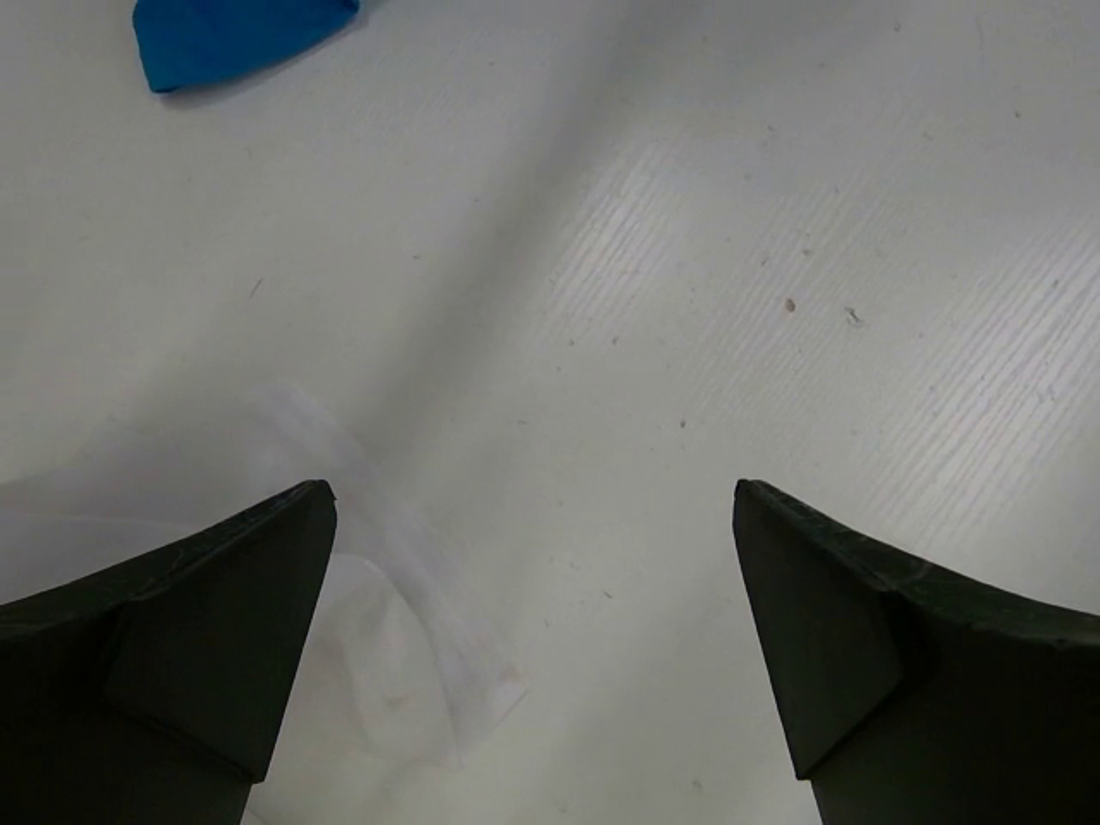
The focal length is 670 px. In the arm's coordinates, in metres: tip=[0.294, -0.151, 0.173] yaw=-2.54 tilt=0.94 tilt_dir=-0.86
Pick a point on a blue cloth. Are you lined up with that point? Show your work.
Blue cloth: at (193, 42)
Spot straight below the gripper: (595, 471)
Offset right in the image ≈ -0.192 m
Offset up in the image ≈ 0.211 m
Image right, in the arm's axes = (cos(yaw), sin(yaw)) = (cos(-2.54), sin(-2.54)) = (-0.824, -0.566)
Image up, in the arm's axes = (-sin(yaw), cos(yaw)) = (0.566, -0.824)
Move = offset right × image right + offset up × image up = -0.192 × (-0.824, -0.566) + 0.211 × (0.566, -0.824) = (0.278, -0.065) m
New position = tip + move = (0.294, -0.151) + (0.278, -0.065) = (0.572, -0.216) m
Length of the move = √(0.278² + (-0.065)²) = 0.285 m
Lined up (within 0.02 m)? 0.285 ≥ 0.02, so no
